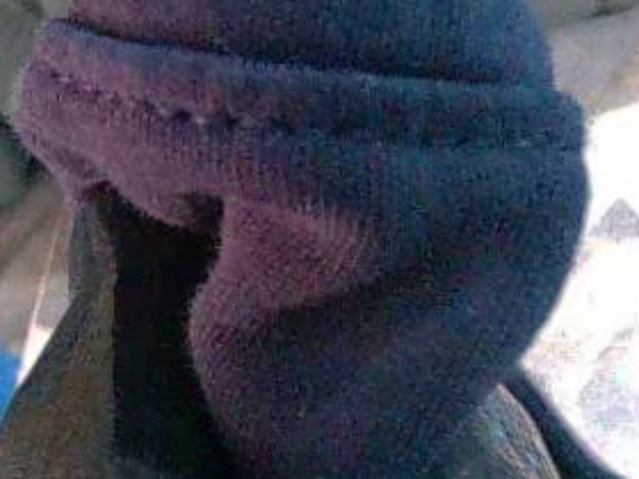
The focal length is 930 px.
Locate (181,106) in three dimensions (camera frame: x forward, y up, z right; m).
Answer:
(0.060, 0.009, -0.009)

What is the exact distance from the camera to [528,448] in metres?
0.067

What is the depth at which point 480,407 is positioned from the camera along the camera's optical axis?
64mm

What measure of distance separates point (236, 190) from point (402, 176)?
1.0 centimetres

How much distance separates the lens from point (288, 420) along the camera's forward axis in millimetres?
59

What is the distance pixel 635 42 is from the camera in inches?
41.74

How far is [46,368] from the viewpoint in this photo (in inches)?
2.52

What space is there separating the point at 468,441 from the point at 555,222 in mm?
16

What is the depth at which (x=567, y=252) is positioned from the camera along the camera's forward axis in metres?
0.065

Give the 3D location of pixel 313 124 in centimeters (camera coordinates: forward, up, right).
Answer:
(5.7, 0.7, -0.1)

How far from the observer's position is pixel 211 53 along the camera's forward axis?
5.9cm

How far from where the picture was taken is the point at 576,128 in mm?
66

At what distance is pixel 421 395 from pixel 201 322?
0.048 ft

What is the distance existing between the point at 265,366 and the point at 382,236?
0.036 ft

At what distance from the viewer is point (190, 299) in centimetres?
6.5

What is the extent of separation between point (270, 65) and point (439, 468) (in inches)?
1.12

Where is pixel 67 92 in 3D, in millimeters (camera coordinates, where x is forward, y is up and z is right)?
(66, 11, -19)
